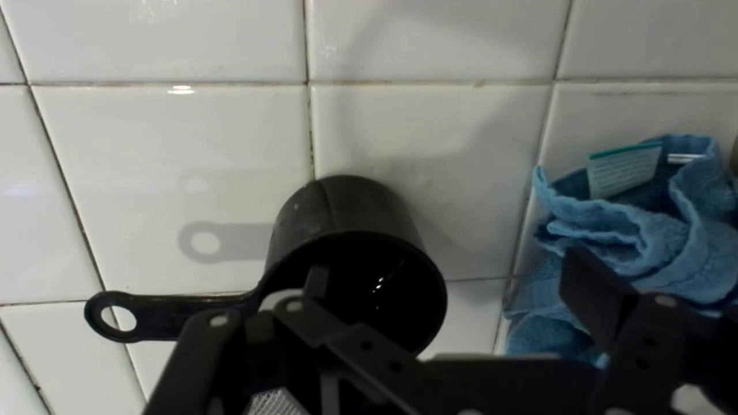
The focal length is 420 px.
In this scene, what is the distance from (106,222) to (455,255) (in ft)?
0.577

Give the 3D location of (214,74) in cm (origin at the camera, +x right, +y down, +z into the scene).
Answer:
(-6.5, -5.6, 17.4)

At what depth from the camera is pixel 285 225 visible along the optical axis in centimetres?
17.8

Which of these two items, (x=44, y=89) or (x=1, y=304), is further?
(x=1, y=304)

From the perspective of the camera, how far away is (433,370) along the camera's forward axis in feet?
0.267

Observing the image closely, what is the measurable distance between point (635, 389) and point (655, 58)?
173 mm

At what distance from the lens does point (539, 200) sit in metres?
0.221

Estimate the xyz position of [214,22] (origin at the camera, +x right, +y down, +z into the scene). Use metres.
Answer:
(-0.061, -0.073, 0.165)

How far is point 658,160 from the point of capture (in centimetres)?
21.0

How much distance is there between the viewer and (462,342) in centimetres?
26.6

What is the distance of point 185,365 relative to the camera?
92 millimetres

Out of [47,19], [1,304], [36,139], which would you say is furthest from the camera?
[1,304]

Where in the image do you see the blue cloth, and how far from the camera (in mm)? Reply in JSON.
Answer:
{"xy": [680, 242], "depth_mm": 167}

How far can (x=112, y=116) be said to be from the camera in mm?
178

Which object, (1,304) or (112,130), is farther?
(1,304)

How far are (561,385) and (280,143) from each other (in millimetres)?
147

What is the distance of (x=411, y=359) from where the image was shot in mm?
87

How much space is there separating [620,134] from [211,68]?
191 millimetres
